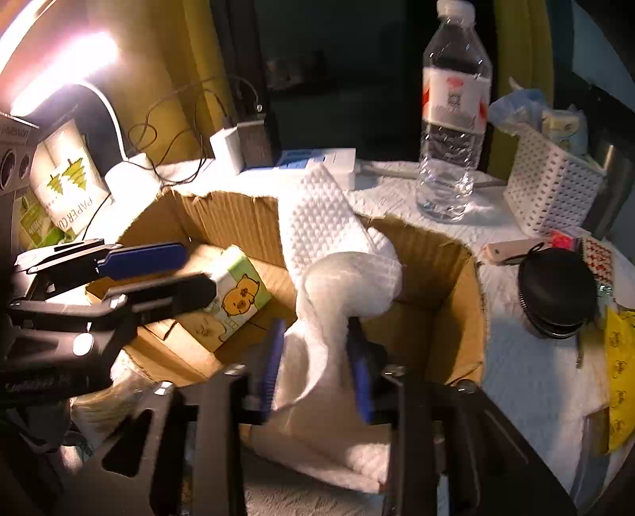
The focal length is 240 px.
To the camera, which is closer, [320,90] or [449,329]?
[449,329]

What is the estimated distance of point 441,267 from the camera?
0.137m

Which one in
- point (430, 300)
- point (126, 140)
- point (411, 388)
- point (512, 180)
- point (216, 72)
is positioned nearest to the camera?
point (411, 388)

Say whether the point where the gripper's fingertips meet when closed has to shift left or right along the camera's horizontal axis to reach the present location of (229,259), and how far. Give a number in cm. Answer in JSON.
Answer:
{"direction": "left", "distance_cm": 5.8}

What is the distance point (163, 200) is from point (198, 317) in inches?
5.17

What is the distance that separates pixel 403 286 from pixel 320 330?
0.268 ft

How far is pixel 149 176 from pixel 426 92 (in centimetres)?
40.3

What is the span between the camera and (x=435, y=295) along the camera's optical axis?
0.499 ft

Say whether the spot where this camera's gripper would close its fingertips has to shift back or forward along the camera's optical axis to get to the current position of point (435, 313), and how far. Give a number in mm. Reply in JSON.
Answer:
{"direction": "forward", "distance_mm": 31}

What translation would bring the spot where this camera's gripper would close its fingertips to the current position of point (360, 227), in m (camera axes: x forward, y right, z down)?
(0.007, 0.025, -0.055)

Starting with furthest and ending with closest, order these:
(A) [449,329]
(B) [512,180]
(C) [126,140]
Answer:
(C) [126,140] → (B) [512,180] → (A) [449,329]

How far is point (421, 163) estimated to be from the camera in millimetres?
213

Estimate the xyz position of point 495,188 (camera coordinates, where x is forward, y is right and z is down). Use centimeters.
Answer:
(26.4, 25.7, -10.0)

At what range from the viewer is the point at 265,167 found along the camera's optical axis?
0.957ft

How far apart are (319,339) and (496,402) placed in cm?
13.7

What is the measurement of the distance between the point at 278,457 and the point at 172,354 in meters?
0.122

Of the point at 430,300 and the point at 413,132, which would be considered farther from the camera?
the point at 413,132

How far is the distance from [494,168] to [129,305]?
0.438 metres

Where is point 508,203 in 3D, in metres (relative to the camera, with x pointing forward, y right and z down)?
(0.241, 0.256, -0.074)

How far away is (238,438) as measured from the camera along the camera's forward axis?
0.054 meters

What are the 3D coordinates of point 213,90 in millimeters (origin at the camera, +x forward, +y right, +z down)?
(387, -207, -350)

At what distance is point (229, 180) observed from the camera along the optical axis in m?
0.293

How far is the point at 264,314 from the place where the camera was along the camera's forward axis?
0.596 ft

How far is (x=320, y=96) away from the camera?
48.5 cm

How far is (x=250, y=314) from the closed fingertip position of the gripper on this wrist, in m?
0.069

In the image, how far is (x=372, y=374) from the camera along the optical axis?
0.075 metres

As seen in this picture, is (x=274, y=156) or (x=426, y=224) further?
(x=274, y=156)
